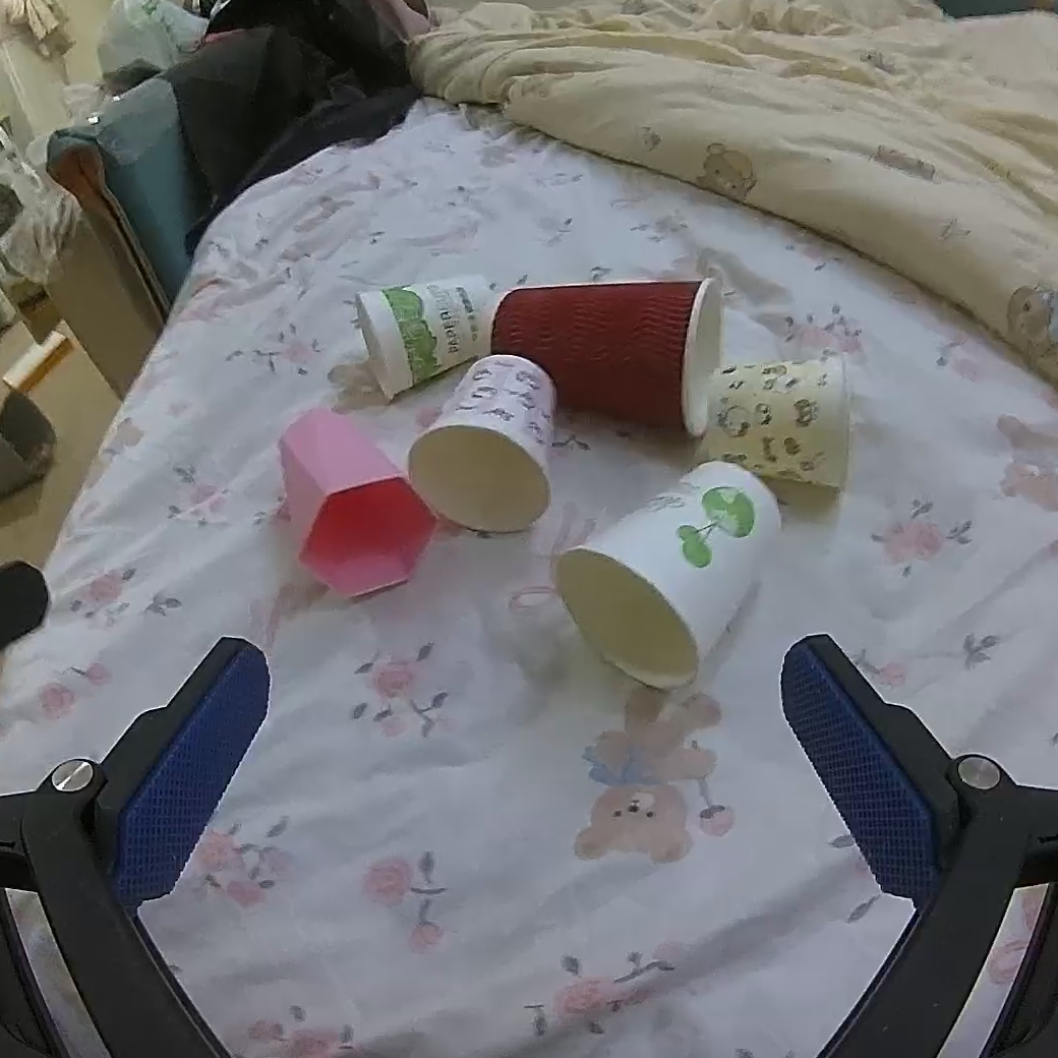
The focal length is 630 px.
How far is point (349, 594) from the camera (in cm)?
29.4
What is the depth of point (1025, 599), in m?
0.222
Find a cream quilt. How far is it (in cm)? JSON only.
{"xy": [1015, 166], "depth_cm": 38.1}
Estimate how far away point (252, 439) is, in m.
0.393
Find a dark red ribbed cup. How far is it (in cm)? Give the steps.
Position in the image: (620, 349)
Edge pixels: (606, 283), (606, 414)
Size in the image = 414 − 283 = 131 px
True size ≈ 7.1 cm
Depth = focal length × true size ÷ size in the image = 630 × 7.1 ÷ 131 = 34.1 cm
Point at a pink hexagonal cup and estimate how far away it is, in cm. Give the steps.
Position in the image: (359, 515)
Edge pixels: (300, 550), (390, 460)
Size in the image = √((390 − 300)² + (550 − 460)²) = 127 px
True size ≈ 5.8 cm
Depth = focal length × true size ÷ size in the image = 630 × 5.8 ÷ 127 = 28.8 cm
